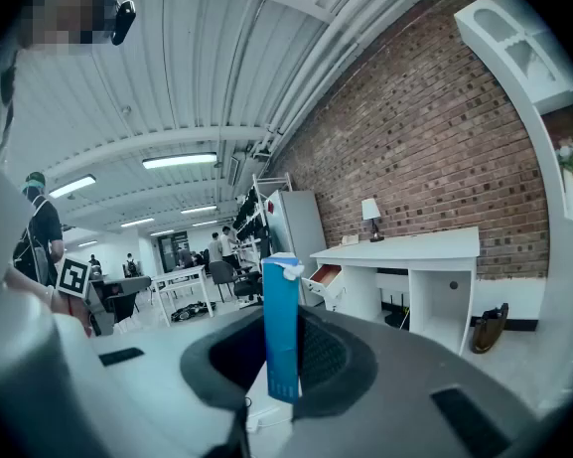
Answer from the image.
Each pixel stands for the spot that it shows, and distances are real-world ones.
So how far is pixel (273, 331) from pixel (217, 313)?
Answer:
~2.46 meters
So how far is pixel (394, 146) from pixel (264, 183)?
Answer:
~1.75 meters
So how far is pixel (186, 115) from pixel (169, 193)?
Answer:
~2.31 meters
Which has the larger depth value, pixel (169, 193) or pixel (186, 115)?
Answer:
I'd go with pixel (169, 193).
